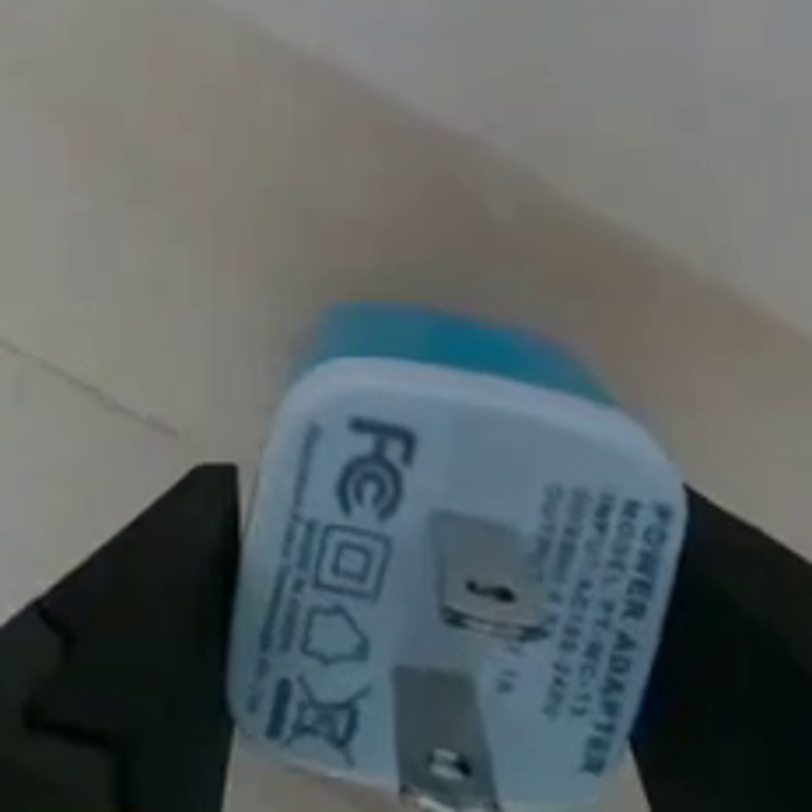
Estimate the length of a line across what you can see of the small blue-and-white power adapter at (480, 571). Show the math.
Actual size ≈ 3.2 cm
Endpoints: (249, 514), (663, 617)
Size in the image = √((663 - 249)² + (617 - 514)²) = 427 px
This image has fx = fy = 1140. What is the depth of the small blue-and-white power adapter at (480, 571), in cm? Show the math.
Depth = focal length × actual size / size in the image = 1140 × 3.2 / 427 = 8.5 cm
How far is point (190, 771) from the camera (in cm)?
7.8
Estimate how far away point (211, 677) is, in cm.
8.2
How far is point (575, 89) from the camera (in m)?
0.12
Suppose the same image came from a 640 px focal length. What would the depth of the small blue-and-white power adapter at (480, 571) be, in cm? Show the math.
Depth = focal length × actual size / size in the image = 640 × 3.2 / 427 = 4.8 cm
